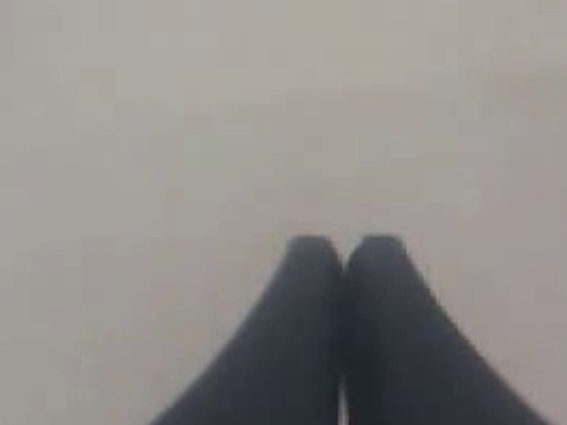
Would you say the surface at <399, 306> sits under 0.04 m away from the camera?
No
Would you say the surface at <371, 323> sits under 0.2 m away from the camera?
Yes
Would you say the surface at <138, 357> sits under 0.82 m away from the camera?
Yes
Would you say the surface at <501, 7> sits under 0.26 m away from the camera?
No
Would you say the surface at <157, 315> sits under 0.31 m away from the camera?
No
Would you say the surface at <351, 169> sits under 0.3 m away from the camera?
No
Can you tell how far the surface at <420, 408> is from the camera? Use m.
0.082 m
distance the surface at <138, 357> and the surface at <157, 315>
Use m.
0.019 m
